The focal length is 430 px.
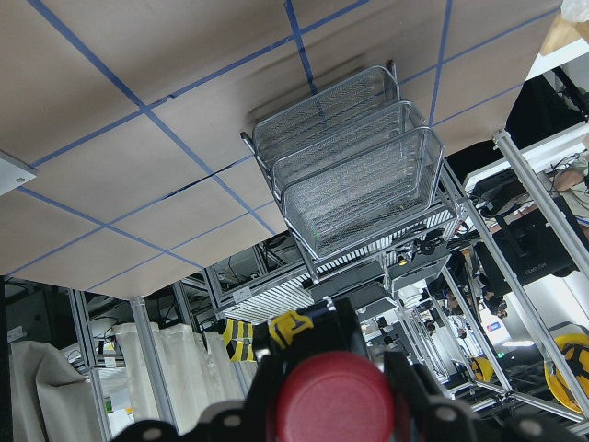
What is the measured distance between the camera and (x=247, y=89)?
65.5 cm

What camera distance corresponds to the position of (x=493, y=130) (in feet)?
3.869

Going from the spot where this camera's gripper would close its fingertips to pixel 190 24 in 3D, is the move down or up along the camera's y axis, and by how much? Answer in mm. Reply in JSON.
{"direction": "up", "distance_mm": 296}

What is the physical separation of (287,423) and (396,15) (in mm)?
640

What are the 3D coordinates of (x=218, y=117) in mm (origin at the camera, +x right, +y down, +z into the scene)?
(-126, -170, 688)

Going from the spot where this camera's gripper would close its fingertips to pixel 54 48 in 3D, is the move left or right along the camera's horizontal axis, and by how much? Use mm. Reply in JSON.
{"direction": "left", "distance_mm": 283}

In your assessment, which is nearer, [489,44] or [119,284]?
[489,44]

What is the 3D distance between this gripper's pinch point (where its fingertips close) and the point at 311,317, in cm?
2.7

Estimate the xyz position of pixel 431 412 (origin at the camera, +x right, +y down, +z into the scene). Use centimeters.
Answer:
(3.5, 5.0, 11.2)

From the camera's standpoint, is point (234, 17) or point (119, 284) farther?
point (119, 284)

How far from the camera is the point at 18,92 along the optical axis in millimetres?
506

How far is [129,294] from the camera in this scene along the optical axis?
1.255 metres

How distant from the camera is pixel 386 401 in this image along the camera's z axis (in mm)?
133

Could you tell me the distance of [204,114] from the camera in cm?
67.0

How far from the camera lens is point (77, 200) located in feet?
2.433

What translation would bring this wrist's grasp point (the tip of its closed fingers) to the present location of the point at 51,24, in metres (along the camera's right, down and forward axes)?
(-0.272, -0.267, 0.288)

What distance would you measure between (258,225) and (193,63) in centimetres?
62.5

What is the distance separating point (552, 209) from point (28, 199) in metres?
1.168

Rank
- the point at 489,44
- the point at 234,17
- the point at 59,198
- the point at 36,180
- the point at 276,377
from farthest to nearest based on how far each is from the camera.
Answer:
1. the point at 489,44
2. the point at 59,198
3. the point at 36,180
4. the point at 234,17
5. the point at 276,377

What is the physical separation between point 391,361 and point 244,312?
1.995 m

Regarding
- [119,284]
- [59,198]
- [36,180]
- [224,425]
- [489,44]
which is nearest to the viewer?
[224,425]

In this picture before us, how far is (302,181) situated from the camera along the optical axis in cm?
64.1

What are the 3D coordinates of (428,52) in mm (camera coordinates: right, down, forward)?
(229, -298, 745)

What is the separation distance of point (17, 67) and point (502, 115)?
1069mm

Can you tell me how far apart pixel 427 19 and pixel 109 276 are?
3.015 ft

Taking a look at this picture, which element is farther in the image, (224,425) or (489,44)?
(489,44)

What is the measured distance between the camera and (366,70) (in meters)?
0.693
